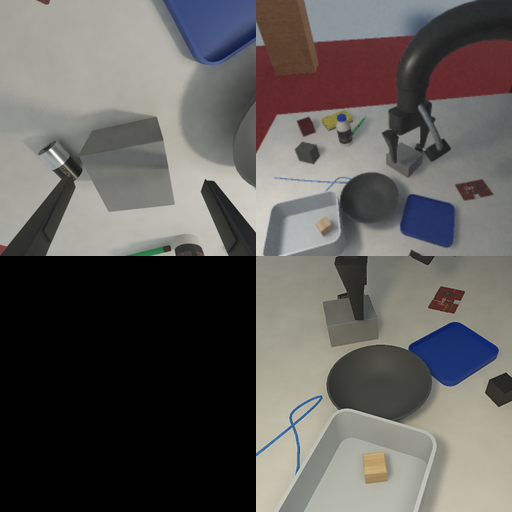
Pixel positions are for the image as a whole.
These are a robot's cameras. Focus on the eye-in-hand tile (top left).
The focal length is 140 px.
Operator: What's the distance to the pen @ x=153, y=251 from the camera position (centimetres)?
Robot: The depth is 28.9 cm.
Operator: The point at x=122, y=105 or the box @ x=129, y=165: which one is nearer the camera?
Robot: The box @ x=129, y=165 sits closer.
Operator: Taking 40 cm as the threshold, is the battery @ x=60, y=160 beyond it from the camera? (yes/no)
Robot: no
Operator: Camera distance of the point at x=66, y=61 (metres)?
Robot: Approximately 0.134 m.
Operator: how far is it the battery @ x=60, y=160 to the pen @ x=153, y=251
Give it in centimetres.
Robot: The distance is about 27.7 cm.
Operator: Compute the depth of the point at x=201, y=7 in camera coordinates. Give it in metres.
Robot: That's 0.108 m.
